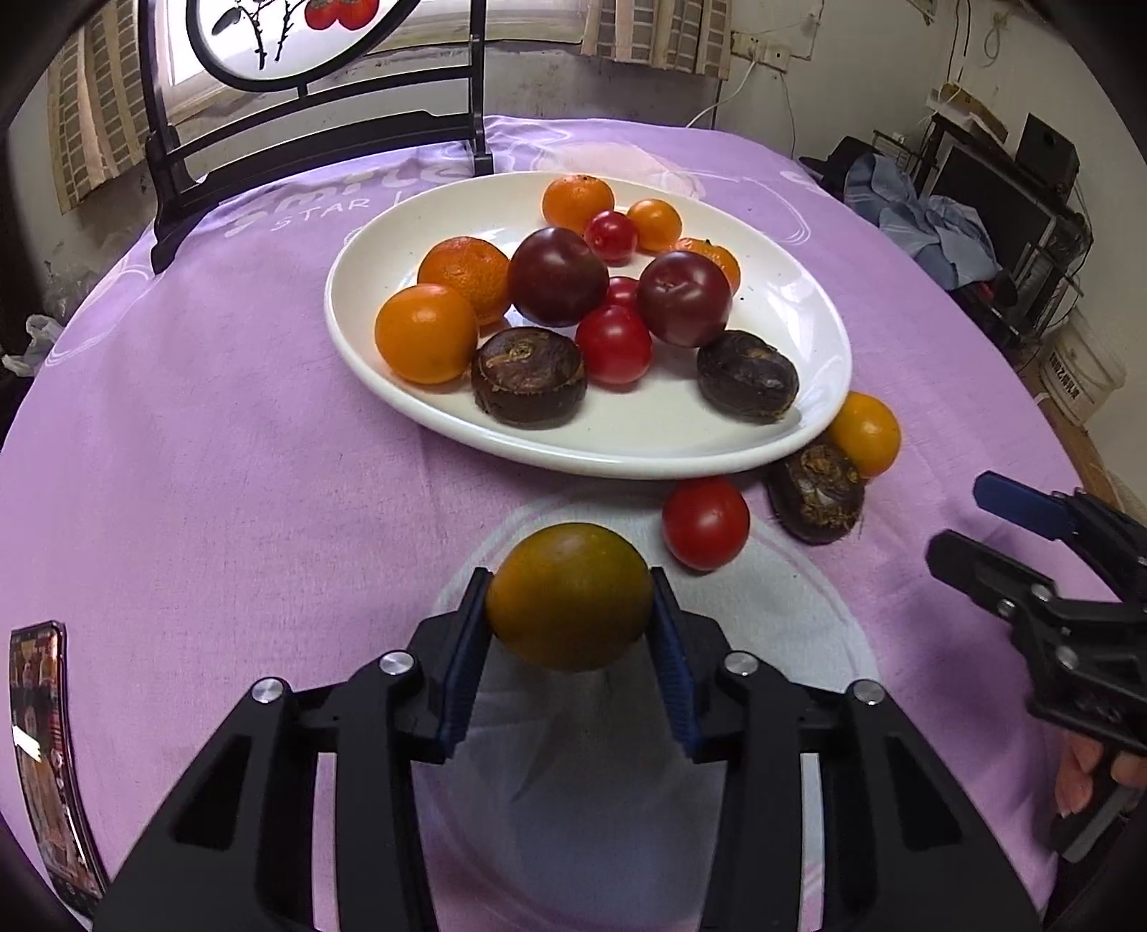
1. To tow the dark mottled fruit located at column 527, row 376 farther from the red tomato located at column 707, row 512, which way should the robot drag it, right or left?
left
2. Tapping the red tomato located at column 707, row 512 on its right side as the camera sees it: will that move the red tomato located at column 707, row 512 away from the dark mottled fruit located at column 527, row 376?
no
